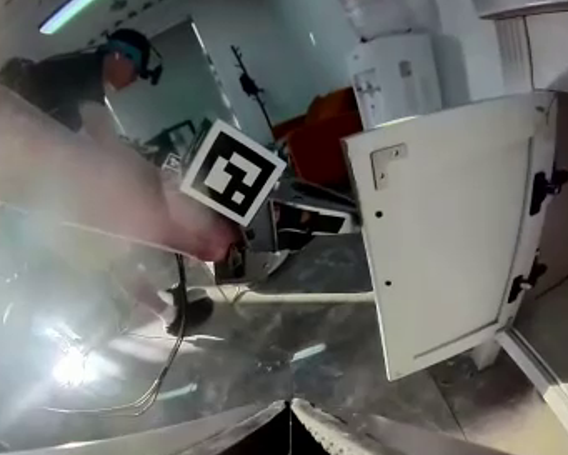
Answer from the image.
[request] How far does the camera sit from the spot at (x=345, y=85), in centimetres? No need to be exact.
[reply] 208 centimetres.
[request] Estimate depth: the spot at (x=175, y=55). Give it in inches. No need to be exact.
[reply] 132 inches.
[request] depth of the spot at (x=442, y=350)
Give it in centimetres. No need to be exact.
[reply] 37 centimetres.
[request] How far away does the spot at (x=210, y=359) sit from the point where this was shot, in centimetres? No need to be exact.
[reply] 90 centimetres.
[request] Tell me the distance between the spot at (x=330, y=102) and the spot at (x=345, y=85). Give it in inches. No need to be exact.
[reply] 9 inches.
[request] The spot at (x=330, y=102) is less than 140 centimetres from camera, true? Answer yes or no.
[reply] No.
